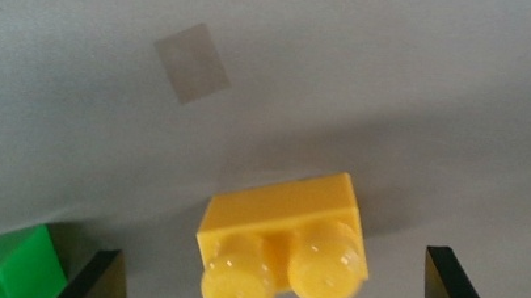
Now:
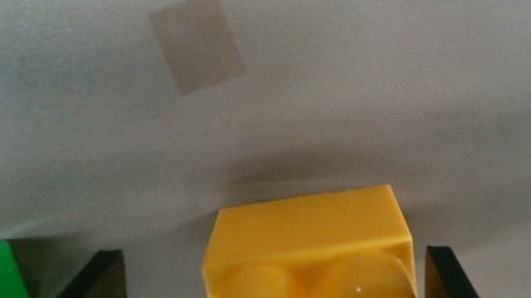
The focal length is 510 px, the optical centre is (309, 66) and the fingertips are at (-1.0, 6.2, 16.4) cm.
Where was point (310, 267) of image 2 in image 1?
[279, 233]
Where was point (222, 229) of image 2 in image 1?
[214, 208]
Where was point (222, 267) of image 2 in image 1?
[213, 234]
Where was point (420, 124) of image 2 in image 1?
[371, 123]
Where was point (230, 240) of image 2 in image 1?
[219, 215]
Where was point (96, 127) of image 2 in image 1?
[114, 132]
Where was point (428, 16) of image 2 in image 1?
[373, 38]
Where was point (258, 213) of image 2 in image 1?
[242, 195]
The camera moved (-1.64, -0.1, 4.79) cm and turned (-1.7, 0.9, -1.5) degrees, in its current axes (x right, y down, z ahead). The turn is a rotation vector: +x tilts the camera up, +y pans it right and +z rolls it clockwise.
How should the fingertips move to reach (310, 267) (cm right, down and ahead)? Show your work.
Same point in image 1: (279, 233)
Lens distortion: small
With the camera's turn undone = (279, 233) rotated by (1.7, -0.9, 1.5) degrees = (267, 216)
Shift in y = 216 - 267 = -51 px
Pixels from centre = 216 - 66 = 150 px
Depth = (focal length * move down - pixels from centre * move ahead) / shift = (510 * (-0.1) - 150 * 4.79) / (-51) = (-51 - 718.5) / (-51) = -769.5 / (-51) = 15.1 cm
Right of the camera = (x - centre x) * depth / focal length = (310 - 309) * 15.1 / 510 = 0.0 cm
Down from the camera = (y - centre y) * depth / focal length = (267 - 66) * 15.1 / 510 = 6.0 cm
From the fingertips = (right, down, depth) - fingertips = (0.0, 6.0, 15.1) - (-1.0, 6.2, 16.4) = (1.0, -0.2, -1.3) cm
Is that point where the fingertips would close? yes
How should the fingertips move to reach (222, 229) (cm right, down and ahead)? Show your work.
Same point in image 1: (214, 208)
Lens distortion: small
With the camera's turn undone = (214, 208) rotated by (1.7, -0.9, 1.5) degrees = (203, 190)
Shift in y = 190 - 229 = -39 px
Pixels from centre = 190 - 66 = 124 px
Depth = (focal length * move down - pixels from centre * move ahead) / shift = (510 * (-0.1) - 124 * 4.79) / (-39) = (-51 - 593.96) / (-39) = -644.96 / (-39) = 16.5 cm
Right of the camera = (x - centre x) * depth / focal length = (222 - 309) * 16.5 / 510 = -2.8 cm
Down from the camera = (y - centre y) * depth / focal length = (229 - 66) * 16.5 / 510 = 5.3 cm
From the fingertips = (right, down, depth) - fingertips = (-2.8, 5.3, 16.5) - (-1.0, 6.2, 16.4) = (-1.8, -0.9, 0.1) cm
Is that point where the fingertips would close? yes
